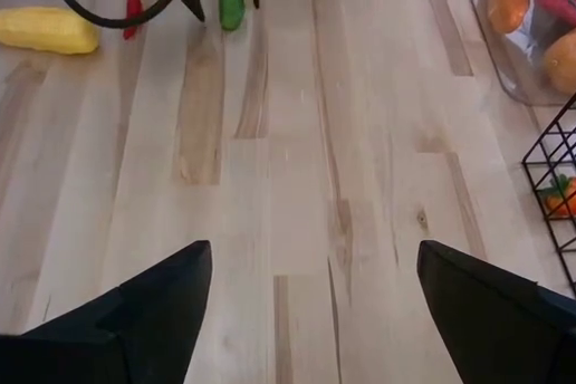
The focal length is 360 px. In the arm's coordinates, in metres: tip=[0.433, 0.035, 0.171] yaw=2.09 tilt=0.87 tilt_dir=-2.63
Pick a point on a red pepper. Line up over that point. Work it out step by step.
Red pepper: at (126, 32)
Spot straight below the gripper: (298, 341)
Offset right in the image ~ -0.184 m
Offset up in the image ~ 0.305 m
Image right, in the arm's axes = (cos(yaw), sin(yaw)) = (cos(2.09), sin(2.09)) = (-0.496, 0.868)
Image up, in the arm's axes = (-sin(yaw), cos(yaw)) = (-0.868, -0.496)
Move = offset right * image right + offset up * image up = -0.184 * (-0.496, 0.868) + 0.305 * (-0.868, -0.496) = (-0.173, -0.311) m
New position = tip + move = (0.433, 0.035) + (-0.173, -0.311) = (0.260, -0.276) m
Length of the move = sqrt((-0.173)**2 + (-0.311)**2) = 0.356 m
Lined up already (within 0.02 m)? 0.356 >= 0.02, so no
